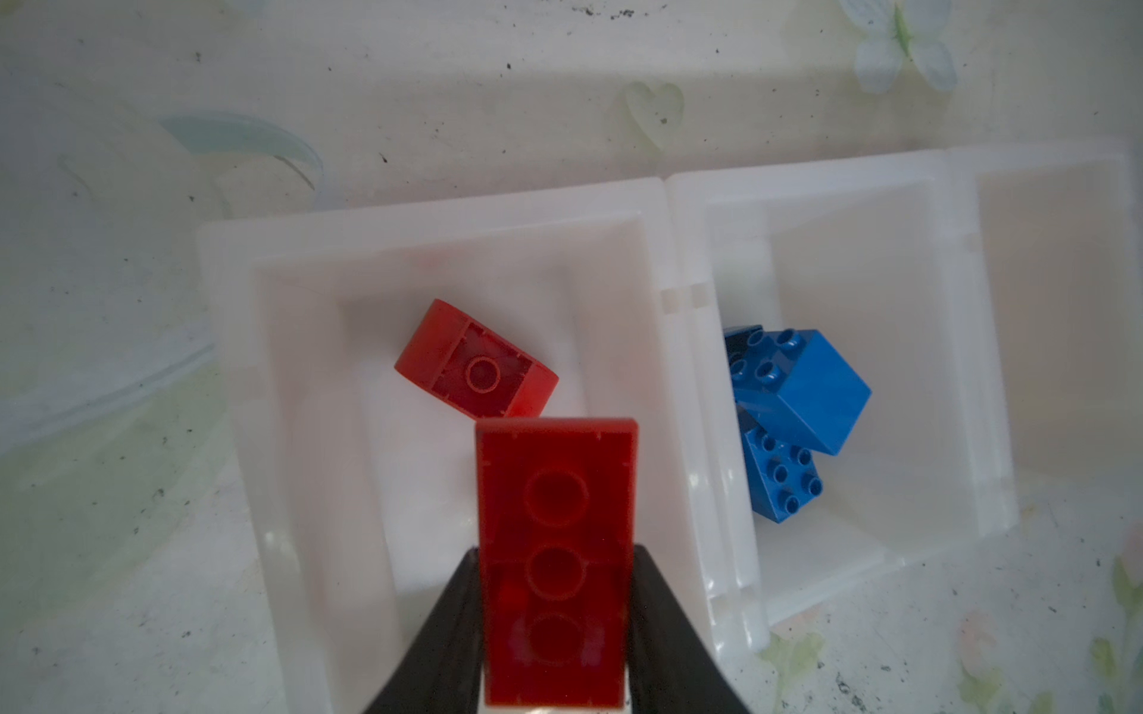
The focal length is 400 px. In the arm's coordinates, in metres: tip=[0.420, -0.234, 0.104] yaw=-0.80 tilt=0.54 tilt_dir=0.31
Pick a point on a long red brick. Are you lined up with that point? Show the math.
Long red brick: pixel (555, 471)
Going straight down, the gripper lands at: (559, 572)
Error right in the picture ≈ -0.006 m
Error up in the picture ≈ 0.028 m
Picture right, in the arm's axes = (cos(yaw), sin(yaw)) = (cos(-0.80), sin(-0.80)) = (0.697, -0.717)
Picture up, in the arm's axes = (-sin(yaw), cos(yaw)) = (0.717, 0.697)
Move = error right · picture right + error up · picture up = -0.006 · (0.697, -0.717) + 0.028 · (0.717, 0.697) = (0.016, 0.024) m
Goal = tip + move = (0.420, -0.234) + (0.016, 0.024) = (0.436, -0.210) m
Distance to move = √(0.016² + 0.024²) = 0.029 m
Lined up (within 0.02 m)? 0.029 ≥ 0.02, so no
